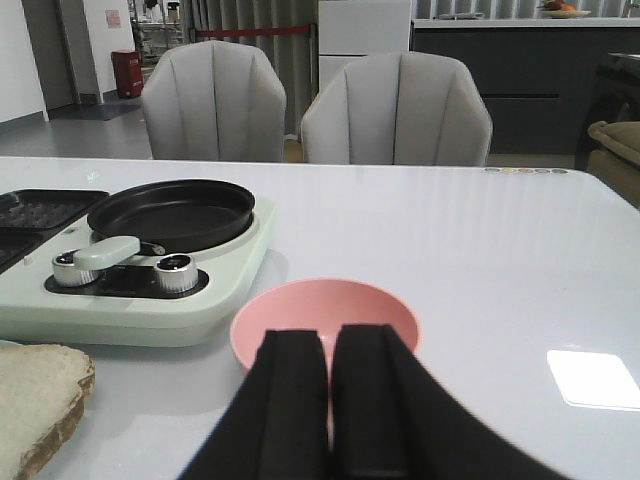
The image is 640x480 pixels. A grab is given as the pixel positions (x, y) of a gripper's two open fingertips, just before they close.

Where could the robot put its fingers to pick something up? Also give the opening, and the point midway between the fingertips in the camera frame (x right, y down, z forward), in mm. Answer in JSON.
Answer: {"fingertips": [[141, 285], [210, 273]], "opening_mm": 54, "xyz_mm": [-113, 41, 396]}

